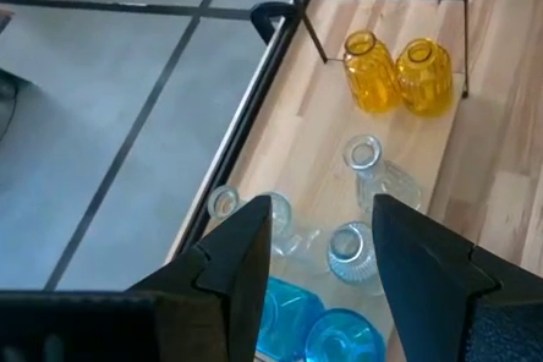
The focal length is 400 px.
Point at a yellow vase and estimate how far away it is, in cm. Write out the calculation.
Location: (423, 61)
Edge pixels: (396, 77), (451, 77)
Size in pixels = 451 - 396 = 55 px
Real size ≈ 5.9 cm
Depth = focal length * real size / size in pixels = 400 * 5.9 / 55 = 42.9 cm
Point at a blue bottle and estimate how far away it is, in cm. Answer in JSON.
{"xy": [292, 311], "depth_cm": 35.8}
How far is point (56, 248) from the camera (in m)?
1.90
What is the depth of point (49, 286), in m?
1.81
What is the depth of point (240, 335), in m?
0.07
